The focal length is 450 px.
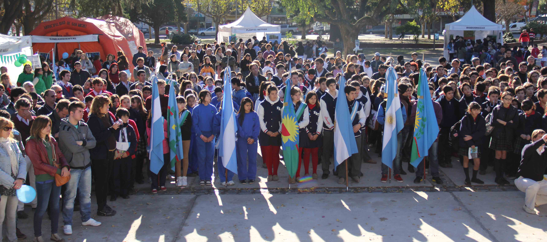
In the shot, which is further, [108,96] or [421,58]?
[421,58]

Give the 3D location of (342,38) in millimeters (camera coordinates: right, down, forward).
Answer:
(4847, -5802, 31641)

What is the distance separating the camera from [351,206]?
6.41 metres

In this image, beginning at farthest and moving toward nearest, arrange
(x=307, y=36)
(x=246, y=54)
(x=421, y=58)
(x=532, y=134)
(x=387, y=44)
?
1. (x=307, y=36)
2. (x=387, y=44)
3. (x=421, y=58)
4. (x=246, y=54)
5. (x=532, y=134)

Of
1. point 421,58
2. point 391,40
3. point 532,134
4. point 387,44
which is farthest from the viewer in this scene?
point 391,40

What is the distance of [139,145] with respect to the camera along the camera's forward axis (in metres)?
7.30

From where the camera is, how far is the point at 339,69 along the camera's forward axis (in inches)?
505

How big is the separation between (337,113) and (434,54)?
85.4 feet

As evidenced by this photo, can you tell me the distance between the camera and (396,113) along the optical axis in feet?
23.6

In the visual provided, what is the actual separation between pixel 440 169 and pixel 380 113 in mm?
1677

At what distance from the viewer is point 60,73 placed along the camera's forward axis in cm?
976

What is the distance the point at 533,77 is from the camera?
9531mm

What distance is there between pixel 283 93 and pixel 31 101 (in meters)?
4.33

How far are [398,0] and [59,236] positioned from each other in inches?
1091

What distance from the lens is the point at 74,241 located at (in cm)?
535

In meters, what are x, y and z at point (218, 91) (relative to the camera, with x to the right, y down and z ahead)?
(-1.05, -0.56, 8.64)

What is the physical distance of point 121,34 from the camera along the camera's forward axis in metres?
20.7

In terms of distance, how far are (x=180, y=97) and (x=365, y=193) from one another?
10.8 ft

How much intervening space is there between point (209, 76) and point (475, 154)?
20.8 feet

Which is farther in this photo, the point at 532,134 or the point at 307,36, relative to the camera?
the point at 307,36

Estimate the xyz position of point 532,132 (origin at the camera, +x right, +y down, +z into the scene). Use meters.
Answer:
(4.05, 0.18, 7.05)

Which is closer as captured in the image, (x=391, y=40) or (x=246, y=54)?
(x=246, y=54)

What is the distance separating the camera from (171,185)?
7402 mm
